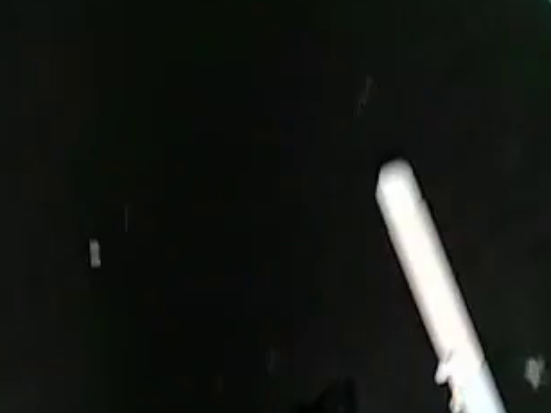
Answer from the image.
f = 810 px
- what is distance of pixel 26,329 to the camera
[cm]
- 29 centimetres
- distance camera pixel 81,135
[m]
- 0.29 metres
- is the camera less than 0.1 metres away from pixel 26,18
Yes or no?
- no
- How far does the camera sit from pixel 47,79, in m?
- 0.29 metres
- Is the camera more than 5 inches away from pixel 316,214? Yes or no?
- yes
